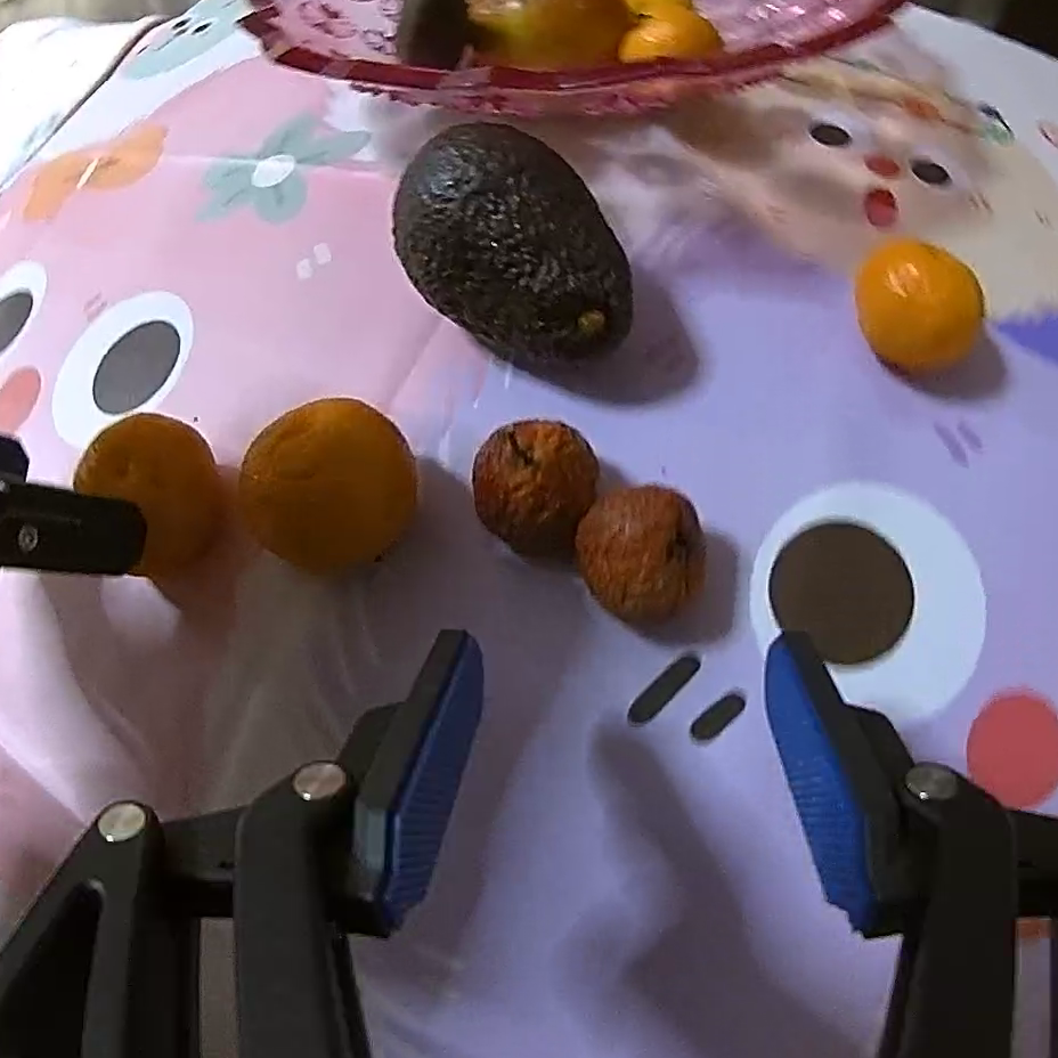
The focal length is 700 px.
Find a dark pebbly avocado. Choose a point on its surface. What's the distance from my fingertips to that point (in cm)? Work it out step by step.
Where the fingertips would meet: at (629, 657), depth ≈ 12.9 cm
Dark pebbly avocado: at (512, 255), depth ≈ 16.9 cm
Forward = object depth - fingertip depth = 16.9 - 12.9 = 4.0 cm
Right of the fingertips ≈ -2.9 cm
Down from the fingertips ≈ -8.9 cm
Distance = √(forward² + right² + down²) = √(4.0² + (-2.9)² + (-8.9)²) = 10.2 cm
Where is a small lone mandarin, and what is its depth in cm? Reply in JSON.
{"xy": [920, 304], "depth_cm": 18.1}
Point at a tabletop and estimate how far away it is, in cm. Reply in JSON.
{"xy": [849, 409], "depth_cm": 19.9}
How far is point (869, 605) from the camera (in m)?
0.17
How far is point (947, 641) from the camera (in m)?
0.17
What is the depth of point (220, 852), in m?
0.06
